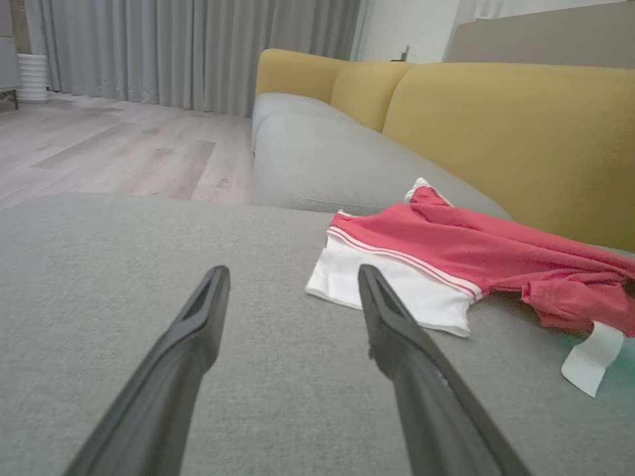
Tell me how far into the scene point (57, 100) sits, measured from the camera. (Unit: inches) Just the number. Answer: 103.9
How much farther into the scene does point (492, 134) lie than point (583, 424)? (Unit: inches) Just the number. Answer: 27.9
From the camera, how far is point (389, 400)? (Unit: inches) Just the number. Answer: 7.7
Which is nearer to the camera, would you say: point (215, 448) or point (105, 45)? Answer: point (215, 448)
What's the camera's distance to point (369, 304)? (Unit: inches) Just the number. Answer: 3.7
